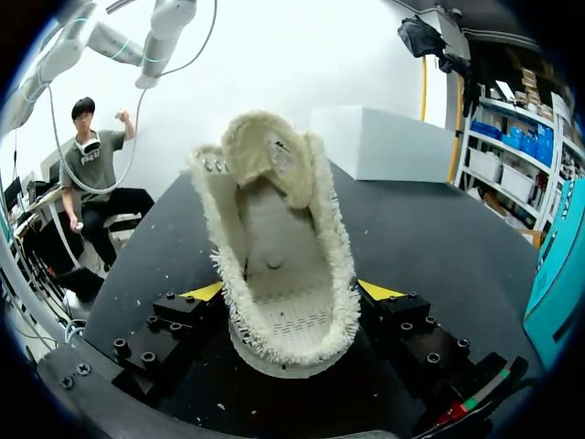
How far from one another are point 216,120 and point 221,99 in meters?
0.171

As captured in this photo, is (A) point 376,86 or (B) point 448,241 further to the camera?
(A) point 376,86

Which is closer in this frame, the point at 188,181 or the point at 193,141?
the point at 188,181

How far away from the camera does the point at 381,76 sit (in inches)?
48.40

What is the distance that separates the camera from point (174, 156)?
1.303m

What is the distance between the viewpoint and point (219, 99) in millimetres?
1181

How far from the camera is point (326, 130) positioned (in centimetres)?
48.2

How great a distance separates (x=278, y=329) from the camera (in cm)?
9.6

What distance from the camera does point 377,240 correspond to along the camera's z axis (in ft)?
0.623

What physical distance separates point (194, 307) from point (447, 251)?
24.1cm

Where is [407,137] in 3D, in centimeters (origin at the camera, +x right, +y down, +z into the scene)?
(23.1, -16.2, 32.1)

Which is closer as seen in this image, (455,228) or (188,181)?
(455,228)

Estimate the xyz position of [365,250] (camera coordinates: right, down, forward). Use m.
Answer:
(0.070, 0.032, 0.178)

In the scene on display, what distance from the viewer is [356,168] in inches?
13.68

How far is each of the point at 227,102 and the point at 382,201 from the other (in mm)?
1399

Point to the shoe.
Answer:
(279, 274)

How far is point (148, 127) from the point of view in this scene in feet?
3.719

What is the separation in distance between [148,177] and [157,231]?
1631mm
